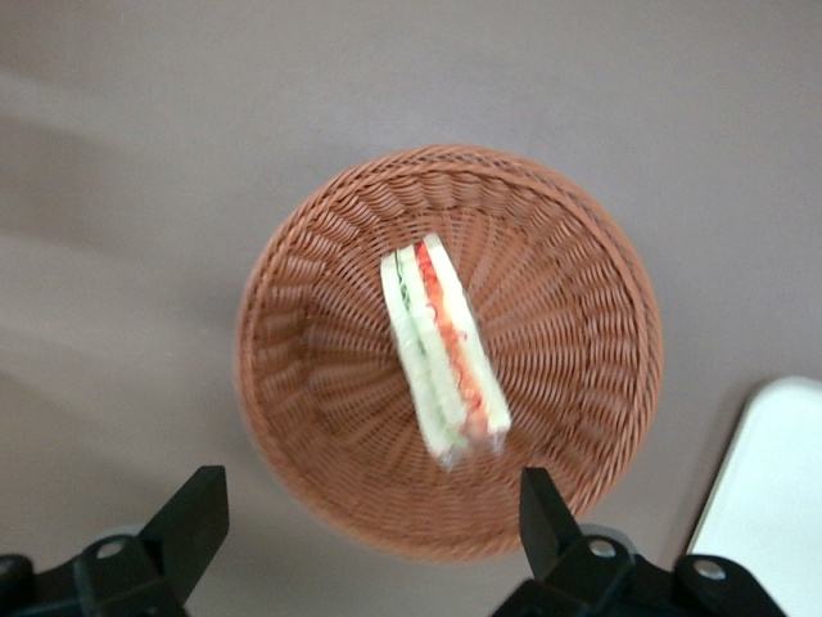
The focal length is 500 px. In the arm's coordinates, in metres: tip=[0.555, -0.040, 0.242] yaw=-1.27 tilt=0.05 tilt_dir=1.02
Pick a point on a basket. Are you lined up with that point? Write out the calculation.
Basket: at (555, 282)
Spot straight below the gripper: (400, 375)
Error right in the image: about 0.111 m
Error up in the image: about 0.049 m
Image right, in the arm's axes = (cos(yaw), sin(yaw)) = (cos(-1.27), sin(-1.27)) = (0.296, -0.955)
Image up, in the arm's axes = (-sin(yaw), cos(yaw)) = (0.955, 0.296)
Move = error right * image right + error up * image up = 0.111 * (0.296, -0.955) + 0.049 * (0.955, 0.296) = (0.080, -0.092) m
New position = tip + move = (0.555, -0.040) + (0.080, -0.092) = (0.635, -0.132) m
Distance to move = sqrt(0.080^2 + (-0.092)^2) = 0.122 m
Lined up (within 0.02 m)? 0.122 >= 0.02, so no
